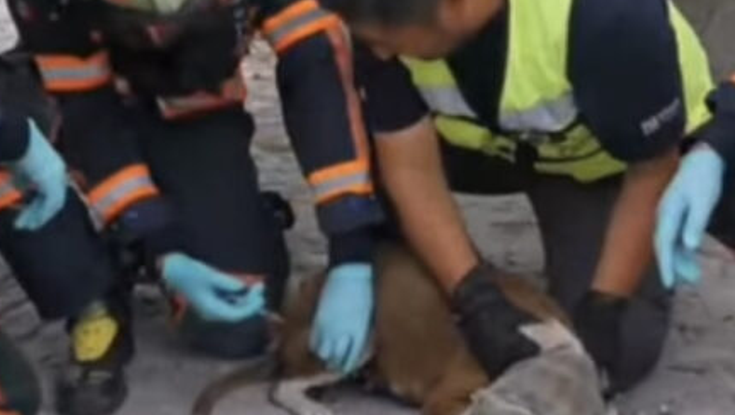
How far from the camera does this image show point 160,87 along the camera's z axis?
3421mm

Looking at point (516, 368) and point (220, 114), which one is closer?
point (516, 368)

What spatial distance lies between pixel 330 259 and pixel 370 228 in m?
0.07

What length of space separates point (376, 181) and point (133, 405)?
45cm

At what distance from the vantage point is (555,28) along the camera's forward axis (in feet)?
10.1

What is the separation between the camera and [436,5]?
9.76 feet

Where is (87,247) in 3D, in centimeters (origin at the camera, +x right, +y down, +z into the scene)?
(-38, 5, 328)

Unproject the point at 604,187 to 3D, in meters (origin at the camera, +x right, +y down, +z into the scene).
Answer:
(0.33, -0.03, 3.39)

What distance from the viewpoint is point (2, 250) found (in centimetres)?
326

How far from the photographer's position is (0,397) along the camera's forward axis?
3091 mm

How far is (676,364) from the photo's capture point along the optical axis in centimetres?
336

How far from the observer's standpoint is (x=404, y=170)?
3.27 metres

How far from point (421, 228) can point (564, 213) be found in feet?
0.87

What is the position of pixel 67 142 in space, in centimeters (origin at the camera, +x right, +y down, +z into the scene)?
(-42, -9, 339)

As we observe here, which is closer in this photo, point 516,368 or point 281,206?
point 516,368

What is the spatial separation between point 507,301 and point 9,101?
2.44 ft

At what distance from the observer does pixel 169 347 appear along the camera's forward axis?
346 centimetres

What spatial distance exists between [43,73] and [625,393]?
0.91 metres

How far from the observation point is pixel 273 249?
350 centimetres

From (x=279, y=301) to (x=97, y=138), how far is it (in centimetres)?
37
